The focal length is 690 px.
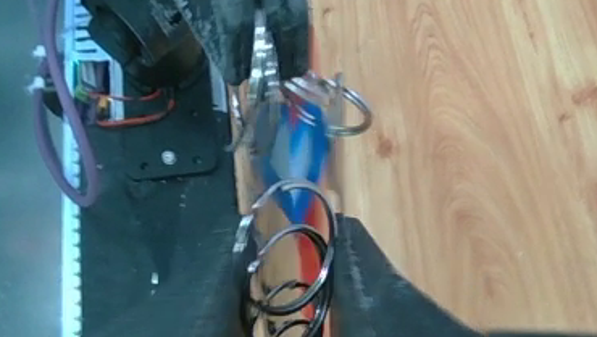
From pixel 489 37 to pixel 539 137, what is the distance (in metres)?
0.09

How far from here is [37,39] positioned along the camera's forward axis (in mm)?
573

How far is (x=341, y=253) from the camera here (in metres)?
0.12

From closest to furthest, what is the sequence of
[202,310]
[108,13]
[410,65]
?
[202,310] < [108,13] < [410,65]

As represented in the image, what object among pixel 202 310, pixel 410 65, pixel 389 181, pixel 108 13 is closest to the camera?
pixel 202 310

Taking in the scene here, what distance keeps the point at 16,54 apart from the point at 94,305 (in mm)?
226

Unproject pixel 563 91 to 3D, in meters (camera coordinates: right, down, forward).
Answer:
(0.210, -0.061, 0.548)

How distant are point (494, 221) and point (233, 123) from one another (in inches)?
8.33

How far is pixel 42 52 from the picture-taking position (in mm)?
566

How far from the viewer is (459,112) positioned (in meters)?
0.54

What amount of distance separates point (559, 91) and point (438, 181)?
0.13 meters

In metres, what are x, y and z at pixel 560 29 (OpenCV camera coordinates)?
(0.215, -0.114, 0.568)

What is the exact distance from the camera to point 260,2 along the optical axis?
0.309 feet

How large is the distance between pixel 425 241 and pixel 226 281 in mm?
403

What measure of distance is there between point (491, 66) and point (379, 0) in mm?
108

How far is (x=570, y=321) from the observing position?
486 millimetres

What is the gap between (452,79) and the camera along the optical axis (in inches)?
21.82

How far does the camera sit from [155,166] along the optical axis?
1.715 ft

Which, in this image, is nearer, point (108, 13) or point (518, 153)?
point (108, 13)

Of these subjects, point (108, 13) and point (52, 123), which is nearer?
point (108, 13)

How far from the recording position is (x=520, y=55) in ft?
1.84

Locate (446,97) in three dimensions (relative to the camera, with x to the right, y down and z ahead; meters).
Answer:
(0.117, -0.056, 0.549)
